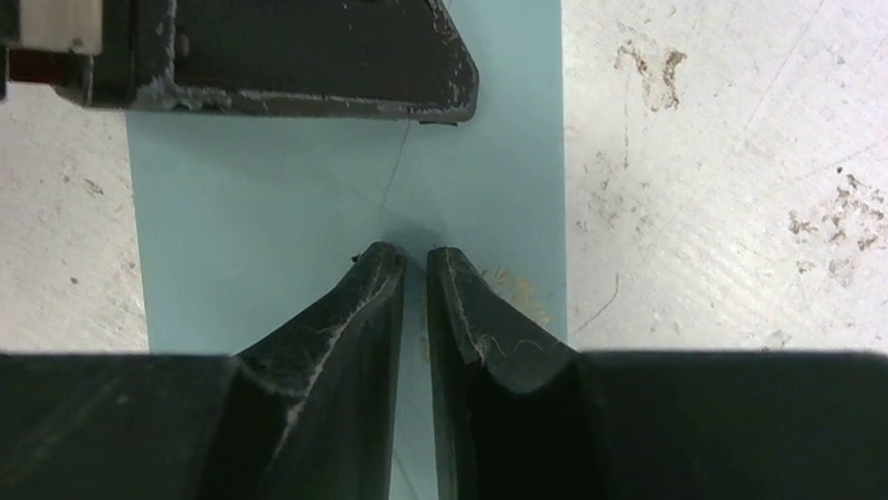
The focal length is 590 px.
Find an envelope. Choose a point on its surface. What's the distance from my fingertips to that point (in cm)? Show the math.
Where the fingertips would meet: at (414, 260), depth ≈ 14.9 cm
Envelope: at (269, 195), depth ≈ 15.0 cm
Forward = object depth - fingertip depth = 15.0 - 14.9 = 0.1 cm
Right of the fingertips ≈ -3.7 cm
Down from the fingertips ≈ -1.6 cm
Straight-line distance = sqrt(forward^2 + right^2 + down^2) = sqrt(0.1^2 + (-3.7)^2 + (-1.6)^2) = 4.0 cm
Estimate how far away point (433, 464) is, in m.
0.159
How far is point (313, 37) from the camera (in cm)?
10.3
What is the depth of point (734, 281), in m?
0.158
